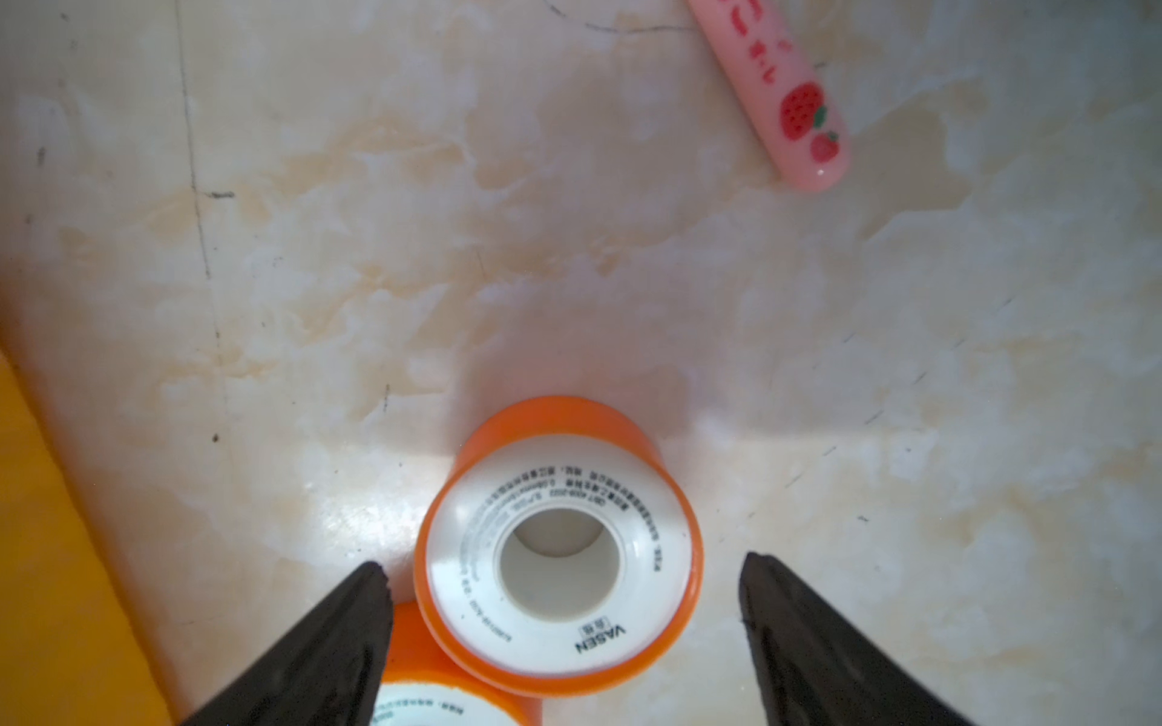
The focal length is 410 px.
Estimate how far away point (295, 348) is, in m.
0.11
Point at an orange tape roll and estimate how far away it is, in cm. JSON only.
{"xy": [615, 565], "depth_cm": 10.8}
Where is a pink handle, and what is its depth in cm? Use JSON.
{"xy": [800, 127], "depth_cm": 9.5}
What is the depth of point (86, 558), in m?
0.12
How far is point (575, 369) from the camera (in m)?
0.12
